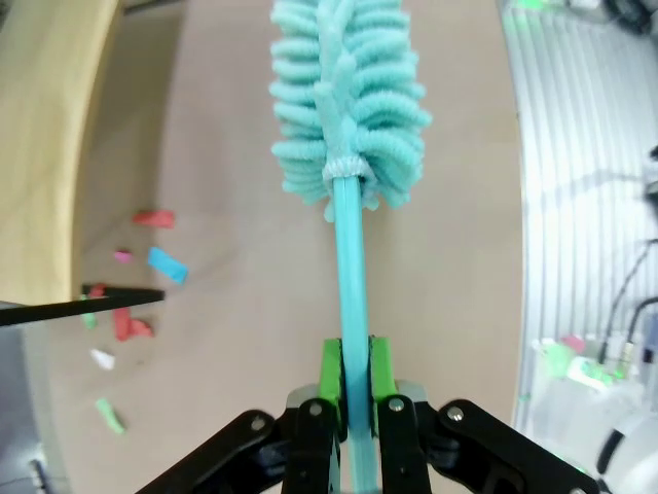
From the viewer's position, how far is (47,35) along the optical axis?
0.23 metres

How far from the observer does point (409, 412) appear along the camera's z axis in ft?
0.33

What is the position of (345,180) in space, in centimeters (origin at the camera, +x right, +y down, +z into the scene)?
(0.4, -2.5, 12.5)

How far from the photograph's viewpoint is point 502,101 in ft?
1.25

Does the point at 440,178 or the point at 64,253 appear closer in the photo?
the point at 64,253

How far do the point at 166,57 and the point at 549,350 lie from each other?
681mm

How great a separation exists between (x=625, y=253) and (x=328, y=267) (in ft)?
1.70

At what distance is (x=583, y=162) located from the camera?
0.51 metres

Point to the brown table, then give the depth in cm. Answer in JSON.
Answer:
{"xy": [453, 267], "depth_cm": 37.7}

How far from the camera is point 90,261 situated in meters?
0.39

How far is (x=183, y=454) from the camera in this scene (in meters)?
0.38

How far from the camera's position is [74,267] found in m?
0.23

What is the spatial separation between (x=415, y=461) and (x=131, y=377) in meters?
0.41

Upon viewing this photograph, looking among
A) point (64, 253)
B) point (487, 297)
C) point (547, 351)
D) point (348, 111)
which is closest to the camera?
point (348, 111)

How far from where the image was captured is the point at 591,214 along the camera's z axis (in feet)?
1.67

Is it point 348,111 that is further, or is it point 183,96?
point 183,96

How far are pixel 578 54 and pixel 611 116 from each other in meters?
0.13

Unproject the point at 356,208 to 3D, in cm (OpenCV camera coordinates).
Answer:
(0.7, -1.5, 12.6)
